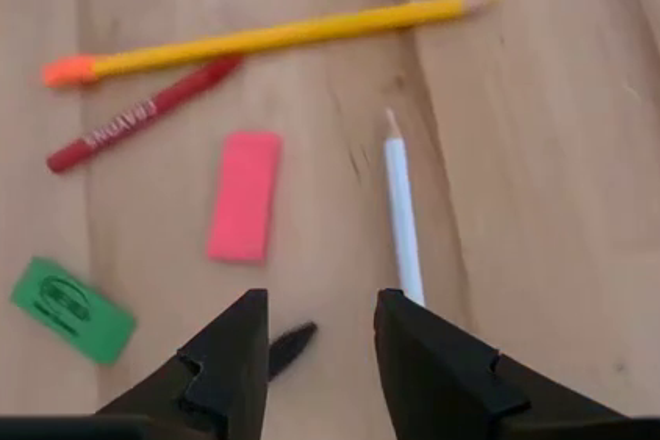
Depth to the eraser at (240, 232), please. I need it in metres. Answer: I'd estimate 0.186 metres.
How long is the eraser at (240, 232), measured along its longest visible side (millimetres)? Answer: Around 49 millimetres long.
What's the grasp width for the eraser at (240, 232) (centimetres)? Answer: I'd put it at 1.9 centimetres.
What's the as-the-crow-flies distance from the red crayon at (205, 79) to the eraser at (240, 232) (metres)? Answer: It's about 0.064 metres.
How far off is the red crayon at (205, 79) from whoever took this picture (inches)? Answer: Roughly 7.9 inches.
